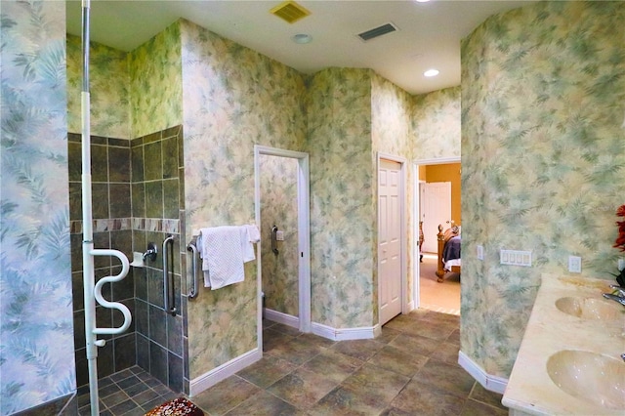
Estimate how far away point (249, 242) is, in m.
2.98
